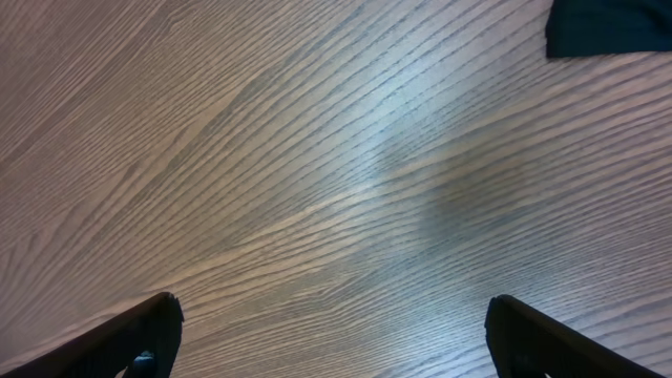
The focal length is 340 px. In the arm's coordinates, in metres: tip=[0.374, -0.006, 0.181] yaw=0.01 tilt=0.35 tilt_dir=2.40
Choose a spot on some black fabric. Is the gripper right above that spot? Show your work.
Black fabric: pixel (595, 26)
Where the gripper would land: (394, 187)
Offset right in the picture ≈ 0.124 m
Offset up in the picture ≈ 0.114 m
Picture right, in the arm's axes = (cos(yaw), sin(yaw)) = (cos(0.01), sin(0.01)) = (1.000, 0.010)
Picture up, in the arm's axes = (-sin(yaw), cos(yaw)) = (-0.010, 1.000)
Move = offset right × picture right + offset up × picture up = 0.124 × (1.000, 0.010) + 0.114 × (-0.010, 1.000) = (0.123, 0.115) m
Target = tip + move = (0.374, -0.006) + (0.123, 0.115) = (0.497, 0.109) m
Length of the move = √(0.123² + 0.115²) = 0.168 m
Lined up (within 0.02 m)? 0.168 ≥ 0.02, so no
